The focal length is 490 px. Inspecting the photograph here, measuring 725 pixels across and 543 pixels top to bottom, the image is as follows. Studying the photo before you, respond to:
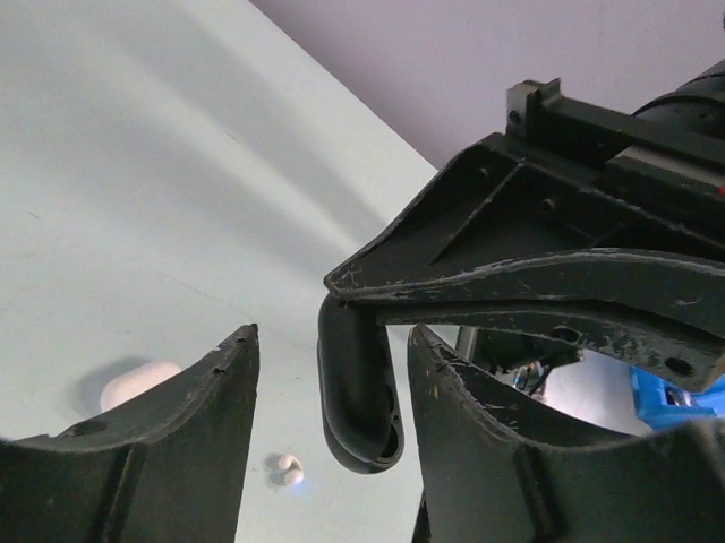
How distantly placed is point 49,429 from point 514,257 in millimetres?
356

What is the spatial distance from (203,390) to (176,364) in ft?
1.184

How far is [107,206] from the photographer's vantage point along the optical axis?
441 millimetres

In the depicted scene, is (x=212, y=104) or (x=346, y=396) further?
(x=212, y=104)

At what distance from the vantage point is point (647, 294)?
14.1 cm

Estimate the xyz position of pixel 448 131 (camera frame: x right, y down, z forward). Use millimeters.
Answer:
(141, -233, 820)

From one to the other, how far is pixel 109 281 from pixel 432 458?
0.389 meters

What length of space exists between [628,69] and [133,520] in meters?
0.796

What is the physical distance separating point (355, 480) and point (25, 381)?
30.5 centimetres

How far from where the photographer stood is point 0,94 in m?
0.423

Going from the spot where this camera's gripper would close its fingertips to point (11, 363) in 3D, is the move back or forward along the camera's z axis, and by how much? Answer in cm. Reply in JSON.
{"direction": "forward", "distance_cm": 19.7}

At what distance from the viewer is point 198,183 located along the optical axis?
1.686ft

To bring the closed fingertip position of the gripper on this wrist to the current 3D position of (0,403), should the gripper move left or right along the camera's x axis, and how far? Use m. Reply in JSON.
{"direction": "left", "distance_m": 0.250}

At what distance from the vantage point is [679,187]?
0.135 meters

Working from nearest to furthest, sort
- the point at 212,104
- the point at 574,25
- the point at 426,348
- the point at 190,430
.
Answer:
the point at 190,430
the point at 426,348
the point at 212,104
the point at 574,25

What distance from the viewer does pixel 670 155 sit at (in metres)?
0.145

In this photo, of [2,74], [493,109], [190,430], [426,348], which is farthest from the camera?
[493,109]

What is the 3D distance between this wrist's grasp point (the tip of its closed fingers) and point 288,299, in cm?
38.2

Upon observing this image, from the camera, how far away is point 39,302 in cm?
37.4

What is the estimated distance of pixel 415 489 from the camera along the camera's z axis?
0.522m

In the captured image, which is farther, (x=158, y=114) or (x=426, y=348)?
(x=158, y=114)

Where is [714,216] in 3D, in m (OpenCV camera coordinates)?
(0.091, -0.014, 0.131)

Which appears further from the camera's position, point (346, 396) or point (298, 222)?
point (298, 222)

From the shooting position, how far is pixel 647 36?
2.125 ft

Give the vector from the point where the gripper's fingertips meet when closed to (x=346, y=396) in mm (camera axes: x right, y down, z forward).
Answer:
(4, 24, 20)

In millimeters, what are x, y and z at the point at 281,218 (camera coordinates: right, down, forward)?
(-95, -61, 565)

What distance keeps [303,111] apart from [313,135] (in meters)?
0.039
